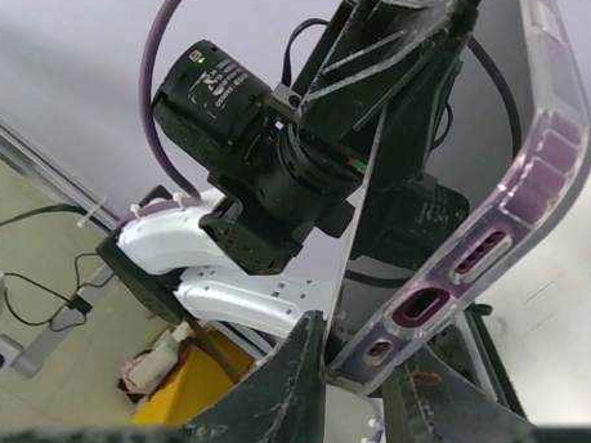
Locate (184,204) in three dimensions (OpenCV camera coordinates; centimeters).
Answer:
(-8.5, -1.3, 45.1)

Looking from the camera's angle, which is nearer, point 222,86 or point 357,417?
point 222,86

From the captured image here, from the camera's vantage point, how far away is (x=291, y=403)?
3.28 inches

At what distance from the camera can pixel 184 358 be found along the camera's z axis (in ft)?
11.000

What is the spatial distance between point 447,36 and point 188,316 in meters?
0.461

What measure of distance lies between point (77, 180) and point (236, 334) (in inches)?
11.97

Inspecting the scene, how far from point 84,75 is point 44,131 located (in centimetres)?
9.6

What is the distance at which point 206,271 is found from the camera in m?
0.545

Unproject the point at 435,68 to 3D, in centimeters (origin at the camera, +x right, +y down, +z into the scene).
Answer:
(4.8, -5.2, 18.7)

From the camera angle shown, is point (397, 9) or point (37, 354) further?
point (37, 354)

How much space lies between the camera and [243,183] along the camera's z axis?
352 mm

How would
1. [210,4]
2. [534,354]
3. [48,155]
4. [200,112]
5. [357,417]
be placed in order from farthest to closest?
[48,155], [210,4], [357,417], [534,354], [200,112]

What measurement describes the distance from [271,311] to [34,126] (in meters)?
0.467

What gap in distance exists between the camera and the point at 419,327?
0.310ft

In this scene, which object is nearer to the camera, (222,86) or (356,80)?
(356,80)

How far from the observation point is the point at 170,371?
11.124ft

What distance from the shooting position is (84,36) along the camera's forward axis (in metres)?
0.724

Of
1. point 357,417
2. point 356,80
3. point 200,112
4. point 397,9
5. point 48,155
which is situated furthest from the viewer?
point 48,155

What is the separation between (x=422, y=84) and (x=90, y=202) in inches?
26.14

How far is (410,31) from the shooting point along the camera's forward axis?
0.206 m

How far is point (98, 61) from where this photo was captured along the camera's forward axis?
73.4 centimetres

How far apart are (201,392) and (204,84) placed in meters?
3.066

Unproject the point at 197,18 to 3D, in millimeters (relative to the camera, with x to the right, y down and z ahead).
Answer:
(-116, -246, 708)
